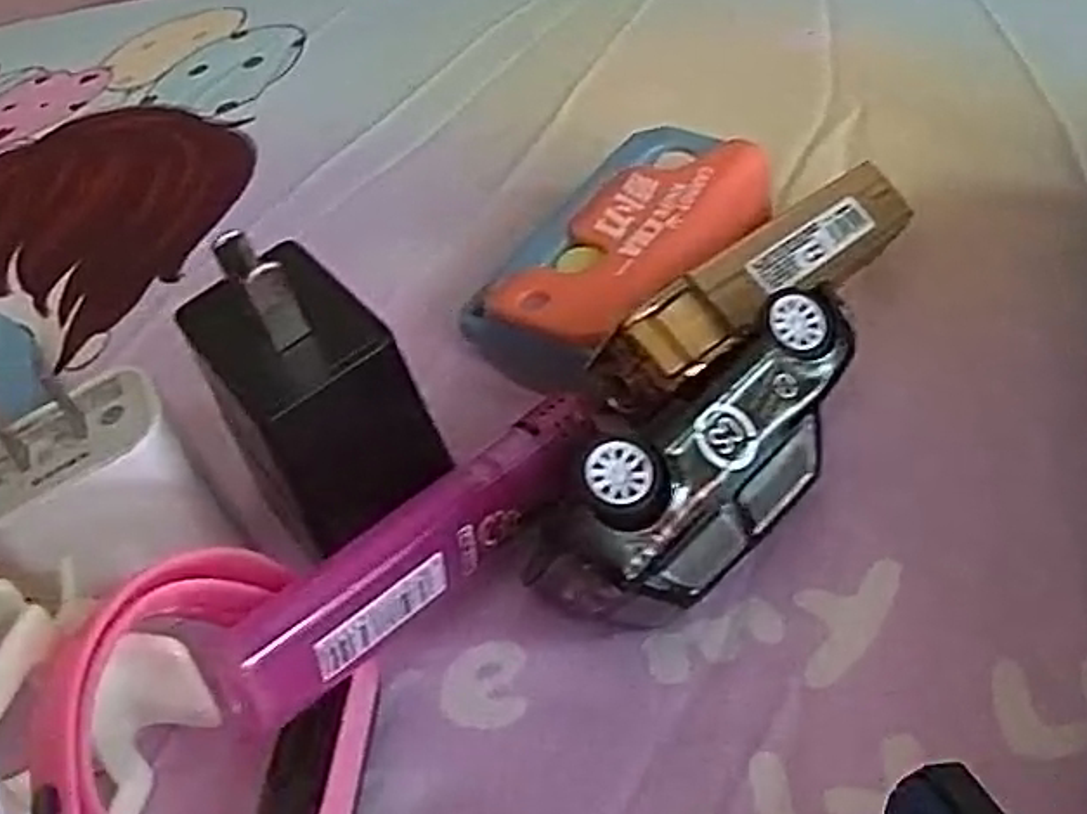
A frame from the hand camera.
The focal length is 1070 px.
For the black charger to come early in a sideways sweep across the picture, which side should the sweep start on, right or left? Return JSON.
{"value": "left"}
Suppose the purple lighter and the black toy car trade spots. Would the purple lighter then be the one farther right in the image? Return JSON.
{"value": "yes"}
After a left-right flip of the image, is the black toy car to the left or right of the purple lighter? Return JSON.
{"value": "left"}
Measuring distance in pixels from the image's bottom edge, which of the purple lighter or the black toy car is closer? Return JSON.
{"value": "the purple lighter"}
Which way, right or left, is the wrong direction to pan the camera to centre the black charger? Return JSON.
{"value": "right"}
